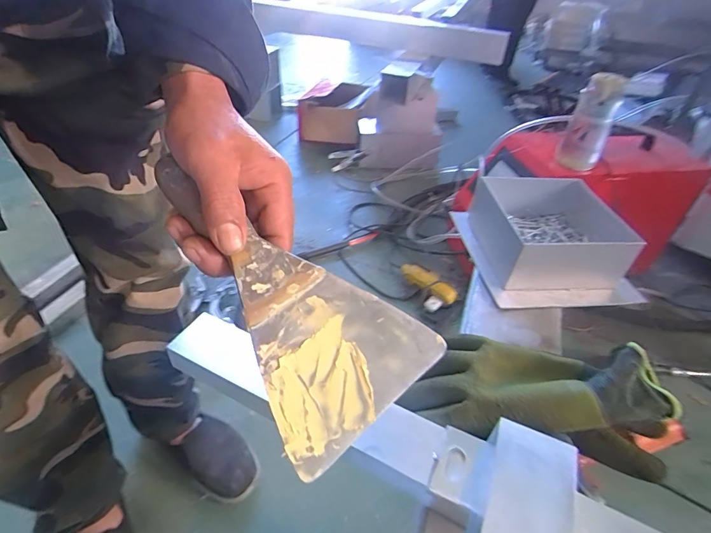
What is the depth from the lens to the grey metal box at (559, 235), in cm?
54.6
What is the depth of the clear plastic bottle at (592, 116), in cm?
95.1
